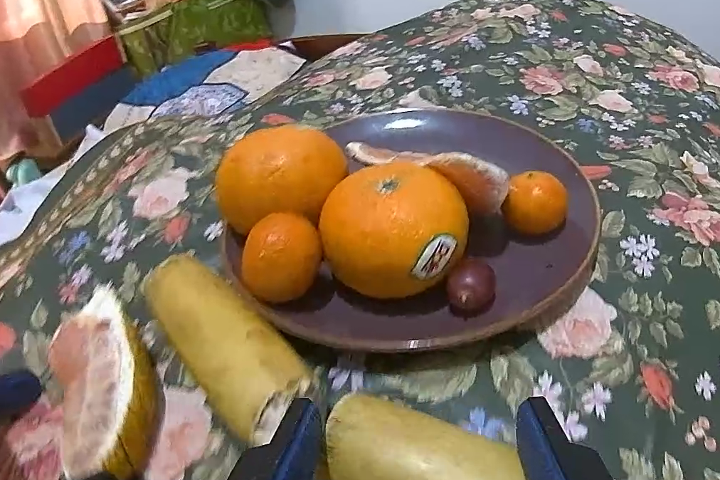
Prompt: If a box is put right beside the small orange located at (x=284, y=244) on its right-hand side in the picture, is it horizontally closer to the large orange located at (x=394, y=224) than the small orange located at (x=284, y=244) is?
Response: Yes

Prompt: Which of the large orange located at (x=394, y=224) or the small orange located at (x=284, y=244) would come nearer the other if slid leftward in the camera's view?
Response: The large orange

